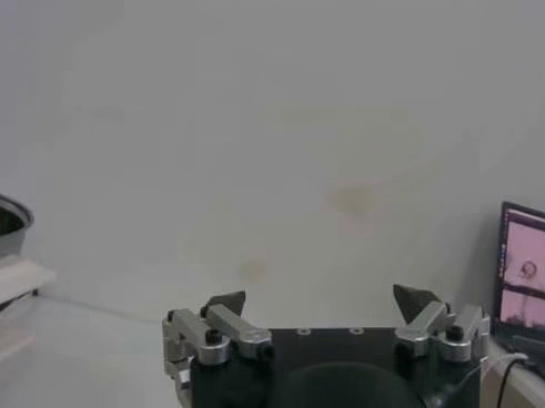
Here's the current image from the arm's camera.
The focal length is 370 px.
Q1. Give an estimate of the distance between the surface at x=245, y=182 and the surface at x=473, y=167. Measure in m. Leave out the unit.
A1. 0.461

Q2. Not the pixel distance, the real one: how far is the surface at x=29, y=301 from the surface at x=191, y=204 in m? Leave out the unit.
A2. 0.321

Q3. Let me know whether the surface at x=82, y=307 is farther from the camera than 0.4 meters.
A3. Yes

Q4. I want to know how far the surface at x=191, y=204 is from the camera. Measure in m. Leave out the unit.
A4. 0.700

